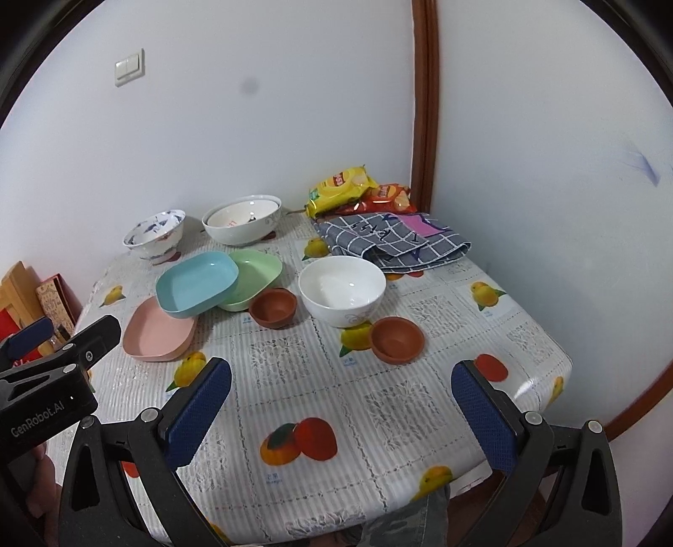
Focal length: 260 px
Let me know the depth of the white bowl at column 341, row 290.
16.1 in

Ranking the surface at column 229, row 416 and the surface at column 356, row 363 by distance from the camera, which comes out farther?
The surface at column 356, row 363

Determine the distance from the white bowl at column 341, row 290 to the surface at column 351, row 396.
6.8 in

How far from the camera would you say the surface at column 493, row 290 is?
16.9 in

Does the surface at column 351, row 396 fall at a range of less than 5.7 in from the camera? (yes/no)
No

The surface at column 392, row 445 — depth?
9.4 in

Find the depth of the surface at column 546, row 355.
12.0 in

